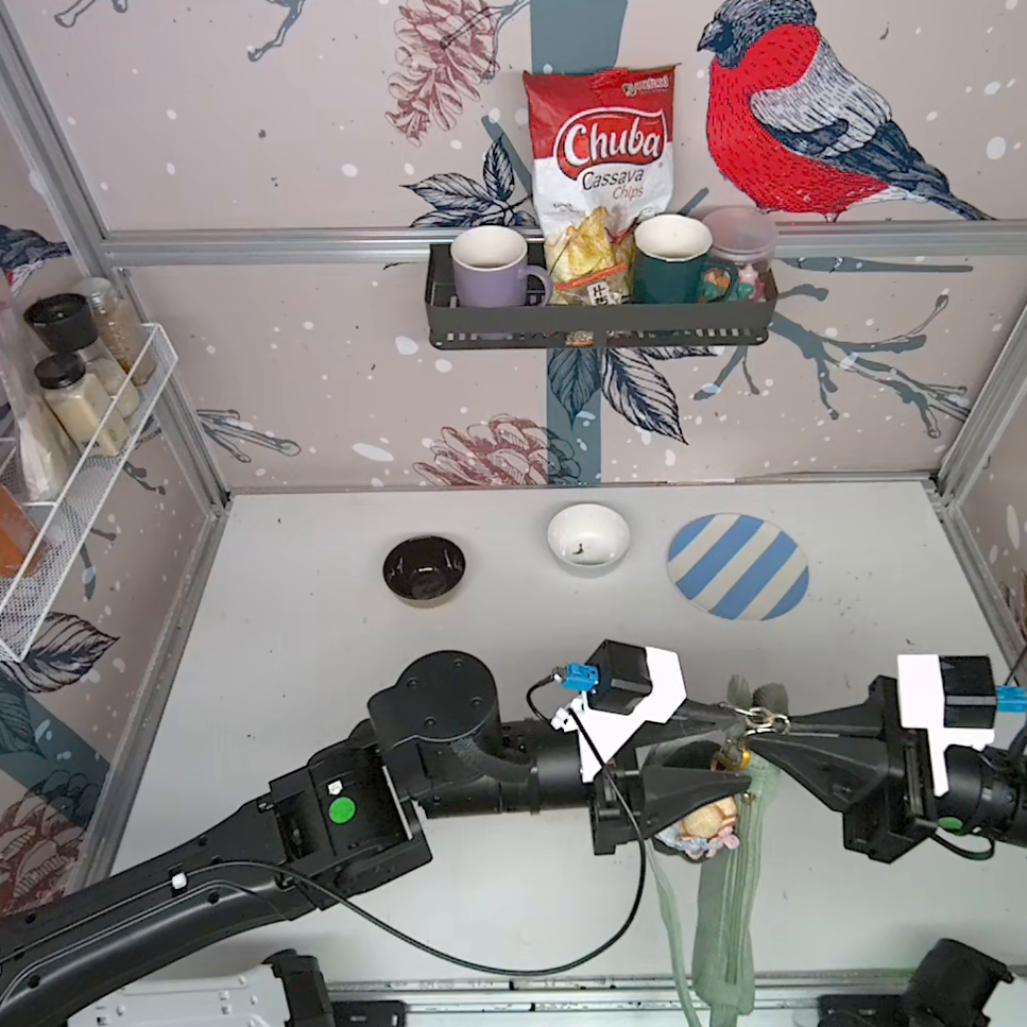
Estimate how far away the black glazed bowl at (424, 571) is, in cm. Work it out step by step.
Opposite edges: (382, 571), (466, 571)
Real span ≈ 11.5 cm
Span in pixels = 466 - 382 = 84 px
Focal length ≈ 770 px
Distance = focal length · real span / span in pixels = 770 · 11.5 / 84 = 105.4 cm
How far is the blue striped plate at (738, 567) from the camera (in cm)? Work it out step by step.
Opposite edges: (667, 567), (808, 567)
Real span ≈ 20.6 cm
Span in pixels = 808 - 667 = 141 px
Distance = focal length · real span / span in pixels = 770 · 20.6 / 141 = 112.5 cm
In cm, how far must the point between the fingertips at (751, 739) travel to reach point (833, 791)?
6.3
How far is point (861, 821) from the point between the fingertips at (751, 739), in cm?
8.3
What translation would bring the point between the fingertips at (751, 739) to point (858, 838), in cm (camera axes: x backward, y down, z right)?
1.8, 5.7, 6.2
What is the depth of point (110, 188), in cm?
91.0
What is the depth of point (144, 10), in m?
0.778
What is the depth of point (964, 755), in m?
0.453
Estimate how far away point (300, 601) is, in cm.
108.5
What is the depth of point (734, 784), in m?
0.478
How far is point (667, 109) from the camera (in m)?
0.835
